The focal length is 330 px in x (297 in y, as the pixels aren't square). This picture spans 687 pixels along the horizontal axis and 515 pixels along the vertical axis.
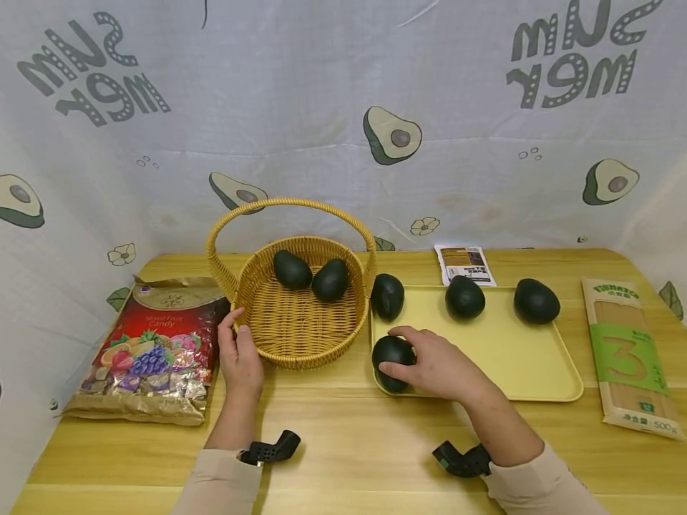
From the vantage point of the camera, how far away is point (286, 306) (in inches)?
24.25

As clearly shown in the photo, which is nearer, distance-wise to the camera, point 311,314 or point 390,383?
point 390,383

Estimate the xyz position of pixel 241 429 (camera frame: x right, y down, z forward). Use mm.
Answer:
(-134, 251, 434)

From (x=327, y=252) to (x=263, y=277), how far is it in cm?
13.5

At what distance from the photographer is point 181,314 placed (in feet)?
1.840

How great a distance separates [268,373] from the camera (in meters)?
0.532

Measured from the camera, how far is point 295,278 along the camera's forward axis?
1.999 feet

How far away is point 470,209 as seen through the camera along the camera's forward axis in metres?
0.625

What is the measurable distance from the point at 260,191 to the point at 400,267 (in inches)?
12.25

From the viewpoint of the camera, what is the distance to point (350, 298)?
0.625 metres

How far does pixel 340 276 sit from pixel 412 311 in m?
0.147

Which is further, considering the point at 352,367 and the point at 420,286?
the point at 420,286

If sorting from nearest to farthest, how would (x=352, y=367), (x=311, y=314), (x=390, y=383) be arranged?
(x=390, y=383), (x=352, y=367), (x=311, y=314)

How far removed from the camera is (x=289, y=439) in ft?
1.409

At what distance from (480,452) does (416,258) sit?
387mm

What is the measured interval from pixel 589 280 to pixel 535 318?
0.162m

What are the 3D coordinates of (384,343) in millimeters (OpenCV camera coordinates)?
(62, 146, 512)

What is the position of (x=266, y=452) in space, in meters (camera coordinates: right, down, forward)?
(-0.097, 0.271, 0.415)

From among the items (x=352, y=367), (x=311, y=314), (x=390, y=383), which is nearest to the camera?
(x=390, y=383)

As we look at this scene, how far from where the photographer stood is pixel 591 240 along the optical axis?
26.53 inches

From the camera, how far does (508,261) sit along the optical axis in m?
0.675

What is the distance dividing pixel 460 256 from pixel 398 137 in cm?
30.1
